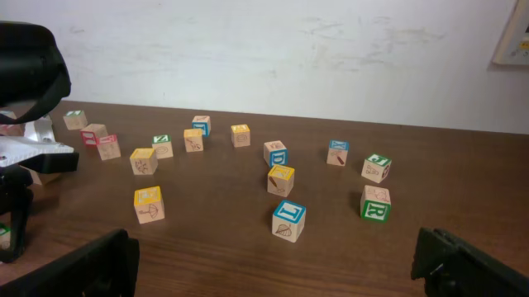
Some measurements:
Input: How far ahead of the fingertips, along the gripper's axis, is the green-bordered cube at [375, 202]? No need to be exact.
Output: 8 in
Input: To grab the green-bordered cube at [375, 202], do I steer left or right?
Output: Right
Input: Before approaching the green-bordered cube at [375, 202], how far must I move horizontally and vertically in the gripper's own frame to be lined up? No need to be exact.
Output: Right: 6 in and down: 5 in
